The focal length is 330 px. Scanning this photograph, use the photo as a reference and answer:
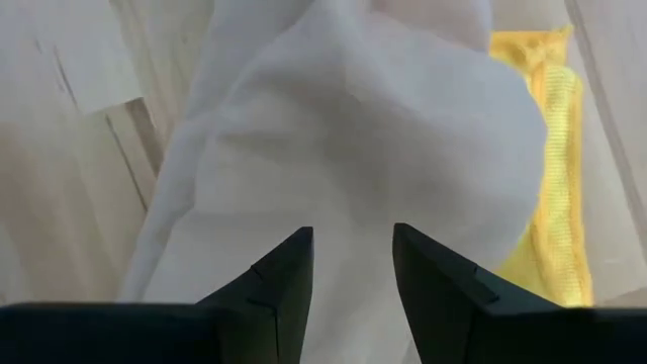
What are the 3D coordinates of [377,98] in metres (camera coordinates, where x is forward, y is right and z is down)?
(0.149, 0.023, -0.040)

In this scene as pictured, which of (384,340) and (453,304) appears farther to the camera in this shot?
(384,340)

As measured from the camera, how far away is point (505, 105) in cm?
15.9

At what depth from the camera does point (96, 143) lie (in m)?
0.17

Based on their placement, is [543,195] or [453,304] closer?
[453,304]

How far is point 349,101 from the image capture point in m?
0.15

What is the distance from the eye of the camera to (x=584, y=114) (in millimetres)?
174

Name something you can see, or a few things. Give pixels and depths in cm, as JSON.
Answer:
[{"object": "yellow towel", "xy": [556, 152], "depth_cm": 17.1}, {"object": "beige towel", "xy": [354, 216], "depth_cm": 16.0}]

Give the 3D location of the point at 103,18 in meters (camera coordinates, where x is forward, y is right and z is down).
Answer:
(0.168, -0.116, -0.087)

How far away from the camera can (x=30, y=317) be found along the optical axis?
0.03 m

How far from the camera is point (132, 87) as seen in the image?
0.557 ft

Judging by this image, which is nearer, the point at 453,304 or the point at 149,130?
the point at 453,304

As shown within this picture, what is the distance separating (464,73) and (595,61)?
0.08 meters

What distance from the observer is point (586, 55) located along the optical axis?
6.82 inches

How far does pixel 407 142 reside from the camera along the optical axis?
151 mm

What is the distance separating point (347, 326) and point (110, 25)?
196mm

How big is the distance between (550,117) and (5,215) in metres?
0.29

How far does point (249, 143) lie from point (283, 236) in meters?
0.05
